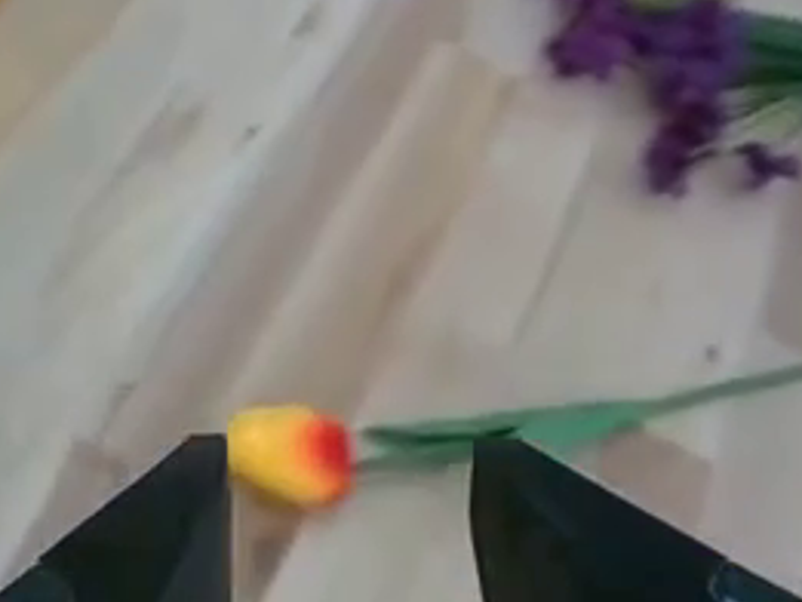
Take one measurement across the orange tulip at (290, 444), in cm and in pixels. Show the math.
True size ≈ 3.2 cm
Opposite edges: (290, 406), (290, 502)
Size in pixels = 502 - 406 = 96 px
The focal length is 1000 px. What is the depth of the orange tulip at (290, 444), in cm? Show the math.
Depth = focal length × true size / size in pixels = 1000 × 3.2 / 96 = 33.3 cm
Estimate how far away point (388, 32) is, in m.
0.476
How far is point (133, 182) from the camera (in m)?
0.408
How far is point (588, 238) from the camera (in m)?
0.437
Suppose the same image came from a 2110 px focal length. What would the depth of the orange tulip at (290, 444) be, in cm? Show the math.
Depth = focal length × true size / size in pixels = 2110 × 3.2 / 96 = 70.3 cm
